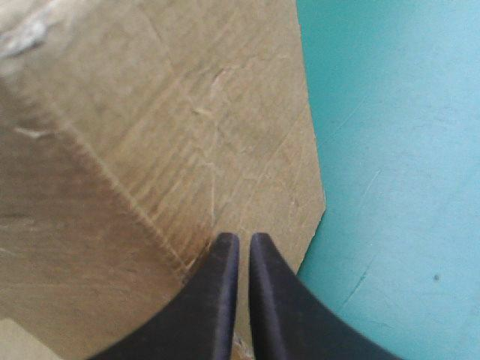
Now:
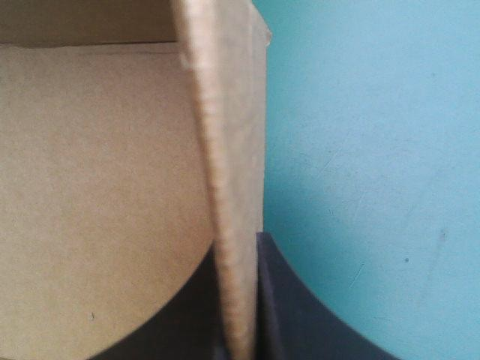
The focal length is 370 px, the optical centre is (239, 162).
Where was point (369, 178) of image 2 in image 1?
[388, 153]
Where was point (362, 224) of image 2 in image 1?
[371, 217]
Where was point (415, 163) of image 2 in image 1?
[459, 136]
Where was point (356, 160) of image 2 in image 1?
[372, 131]
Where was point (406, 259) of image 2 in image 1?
[436, 277]
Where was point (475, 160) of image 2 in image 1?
out of view
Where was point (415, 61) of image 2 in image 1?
[465, 13]
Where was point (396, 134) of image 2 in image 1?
[433, 98]
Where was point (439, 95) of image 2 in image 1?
out of view
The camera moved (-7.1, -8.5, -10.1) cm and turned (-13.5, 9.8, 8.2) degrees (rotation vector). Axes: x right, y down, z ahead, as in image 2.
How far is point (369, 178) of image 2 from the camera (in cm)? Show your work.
Same point in image 1: (388, 153)
Lens distortion: small
Corrected for the turn = (388, 153) rotated by (13.5, -9.8, -8.2) degrees = (314, 50)
Disparity in y = 50 - 178 = -128 px
Pixels from centre = 50 - 162 = -112 px
Depth = (focal length · move down - pixels from centre · move ahead) / disparity = (370 · (-8.5) - (-112) · (-10.1)) / (-128) = (-3145 - 1131.2) / (-128) = -4276.2 / (-128) = 33.4 cm
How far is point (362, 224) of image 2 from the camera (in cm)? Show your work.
Same point in image 1: (371, 217)
Lens distortion: small
Corrected for the turn = (371, 217) rotated by (13.5, -9.8, -8.2) degrees = (303, 115)
Disparity in y = 115 - 224 = -109 px
Pixels from centre = 115 - 162 = -47 px
Depth = (focal length · move down - pixels from centre · move ahead) / disparity = (370 · (-8.5) - (-47) · (-10.1)) / (-109) = (-3145 - 474.7) / (-109) = -3619.7 / (-109) = 33.2 cm
